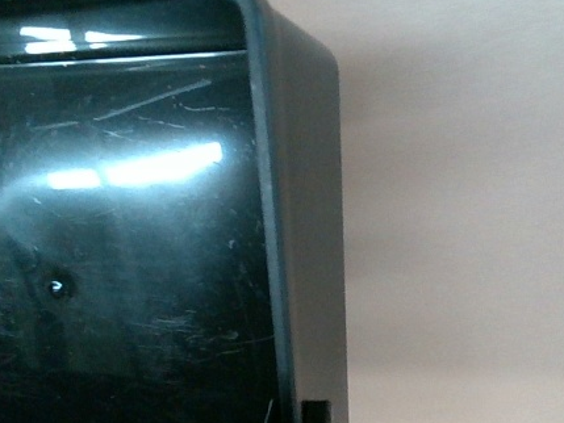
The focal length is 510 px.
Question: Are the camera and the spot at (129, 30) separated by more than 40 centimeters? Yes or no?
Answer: No.

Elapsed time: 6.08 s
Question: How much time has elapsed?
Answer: 6.08 seconds

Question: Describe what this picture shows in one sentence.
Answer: A dark, scratched, glossy tray-like container with a raised rim reflects bright light, next to a plain pale surface.

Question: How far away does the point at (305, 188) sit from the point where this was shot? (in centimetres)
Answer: 13.7 centimeters.

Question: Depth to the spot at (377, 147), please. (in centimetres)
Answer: 30.7 centimeters.

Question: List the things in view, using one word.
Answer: Tray

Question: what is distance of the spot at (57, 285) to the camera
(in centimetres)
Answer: 26.3 centimeters.

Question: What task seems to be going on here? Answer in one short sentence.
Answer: No clear task is visible, as the camera is just looking at a dark, shiny container.

